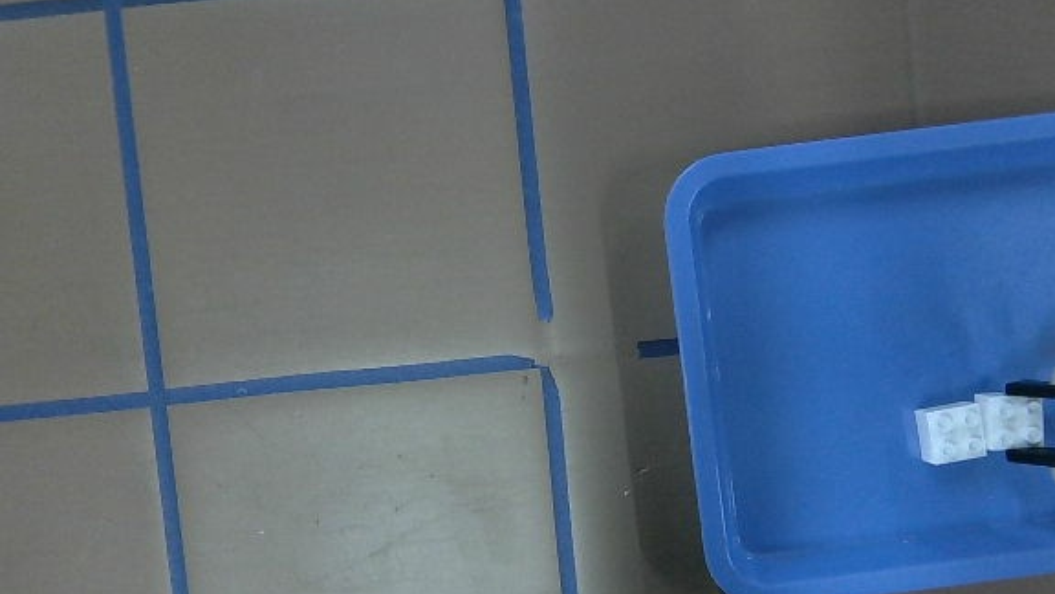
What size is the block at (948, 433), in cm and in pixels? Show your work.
True size: about 3.7 cm
Opposite edges: (920, 438), (983, 428)
Size in the image = sqrt((983 - 920)^2 + (438 - 428)^2) = 64 px
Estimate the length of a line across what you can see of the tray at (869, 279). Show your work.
True size: about 26.4 cm
Opposite edges: (914, 131), (967, 581)
Size in the image = sqrt((967 - 914)^2 + (581 - 131)^2) = 453 px
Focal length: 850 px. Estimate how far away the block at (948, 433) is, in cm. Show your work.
Distance = focal length * true size / size in the image = 850 * 3.7 / 64 = 49.1 cm
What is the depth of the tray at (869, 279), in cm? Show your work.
Distance = focal length * true size / size in the image = 850 * 26.4 / 453 = 49.5 cm
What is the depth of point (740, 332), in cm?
52.2
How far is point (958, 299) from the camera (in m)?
0.523
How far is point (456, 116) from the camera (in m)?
0.517
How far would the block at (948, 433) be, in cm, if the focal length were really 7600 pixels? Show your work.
Distance = focal length * true size / size in the image = 7600 * 3.7 / 64 = 439.4 cm
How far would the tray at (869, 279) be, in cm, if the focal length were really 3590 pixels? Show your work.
Distance = focal length * true size / size in the image = 3590 * 26.4 / 453 = 209.2 cm
